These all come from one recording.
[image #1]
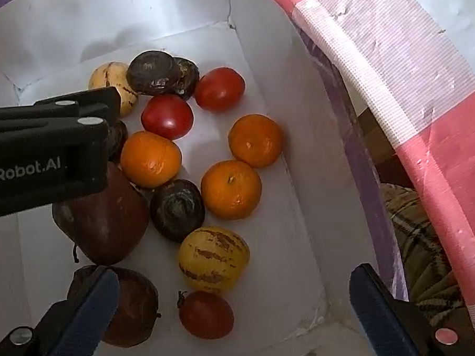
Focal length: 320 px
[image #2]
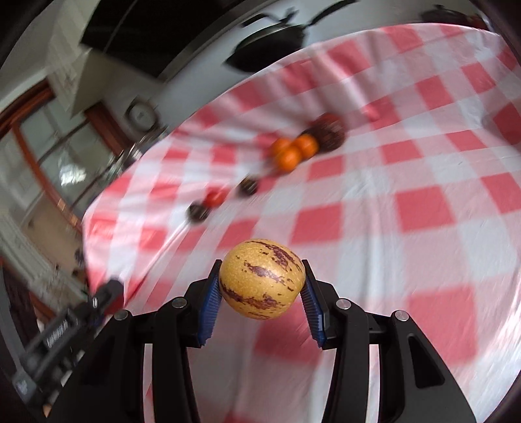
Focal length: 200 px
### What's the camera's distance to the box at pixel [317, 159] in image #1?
Maybe 194 millimetres.

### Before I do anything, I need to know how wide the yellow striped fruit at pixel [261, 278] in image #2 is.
Somewhere near 42 millimetres.

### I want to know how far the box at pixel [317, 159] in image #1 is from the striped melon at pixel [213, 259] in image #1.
Looks like 90 millimetres.

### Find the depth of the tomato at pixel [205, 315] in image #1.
204 millimetres, roughly.

